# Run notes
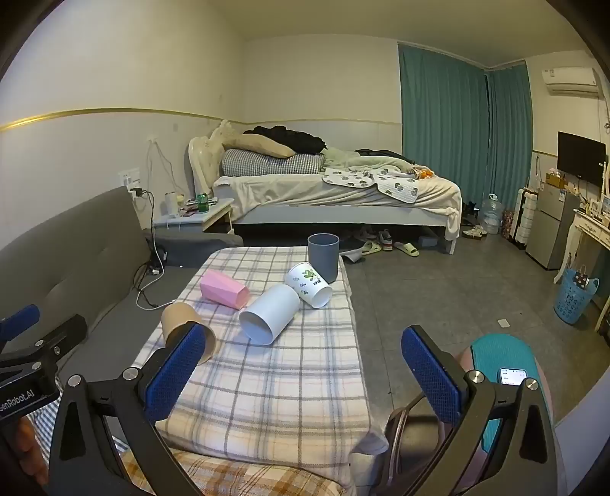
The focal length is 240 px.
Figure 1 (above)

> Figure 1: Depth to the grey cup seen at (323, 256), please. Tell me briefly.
The grey cup seen at (323, 256) sits about 1.7 ft away.
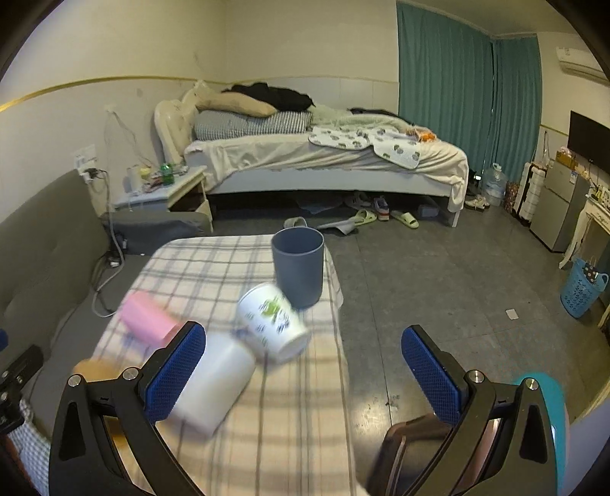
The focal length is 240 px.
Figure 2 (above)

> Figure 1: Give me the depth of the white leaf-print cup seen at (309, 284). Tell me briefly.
I'd estimate 1.5 ft.
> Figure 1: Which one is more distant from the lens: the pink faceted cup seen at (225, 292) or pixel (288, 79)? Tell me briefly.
Looks like pixel (288, 79).
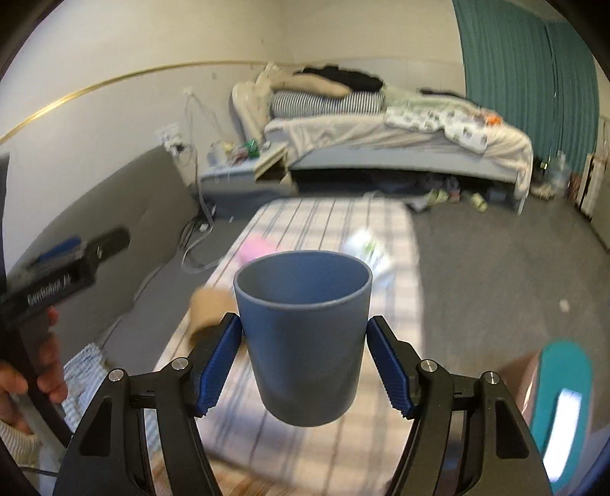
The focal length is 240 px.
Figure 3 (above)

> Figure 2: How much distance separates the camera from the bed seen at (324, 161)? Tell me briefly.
Its depth is about 4.4 ft.
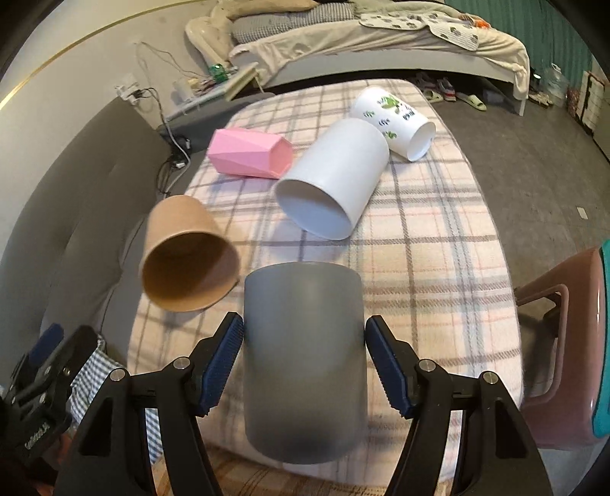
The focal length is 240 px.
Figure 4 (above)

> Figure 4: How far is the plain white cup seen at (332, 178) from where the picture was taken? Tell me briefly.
It's about 0.5 ft away.
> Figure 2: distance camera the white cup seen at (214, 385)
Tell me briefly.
Close to 0.6 ft.
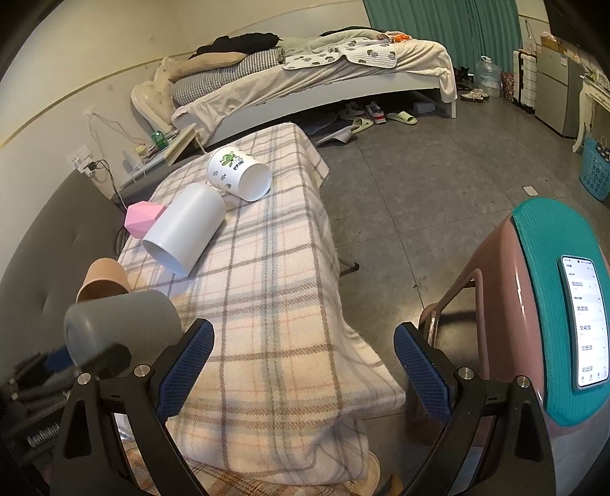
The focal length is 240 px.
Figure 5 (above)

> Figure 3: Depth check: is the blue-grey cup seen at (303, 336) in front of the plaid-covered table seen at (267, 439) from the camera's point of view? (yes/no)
yes
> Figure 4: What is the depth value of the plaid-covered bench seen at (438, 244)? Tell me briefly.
It's 0.6 ft away.
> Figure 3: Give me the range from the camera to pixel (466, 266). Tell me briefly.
It's about 3.2 ft away.
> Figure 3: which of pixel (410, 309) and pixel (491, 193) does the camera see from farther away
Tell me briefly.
Pixel (491, 193) is deeper.
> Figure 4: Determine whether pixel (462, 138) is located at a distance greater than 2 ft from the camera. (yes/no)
yes
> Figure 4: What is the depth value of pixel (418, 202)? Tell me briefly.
That's 0.7 ft.
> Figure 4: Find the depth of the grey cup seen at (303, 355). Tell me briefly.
I'd estimate 0.3 ft.
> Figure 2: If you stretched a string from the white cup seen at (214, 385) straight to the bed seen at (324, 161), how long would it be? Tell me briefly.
About 4.5 ft, straight-line.
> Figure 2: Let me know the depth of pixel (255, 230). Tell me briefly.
Roughly 5.1 ft from the viewpoint.
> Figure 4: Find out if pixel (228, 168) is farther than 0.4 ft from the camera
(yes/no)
yes
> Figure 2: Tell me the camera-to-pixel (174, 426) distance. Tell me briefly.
Approximately 0.6 ft.
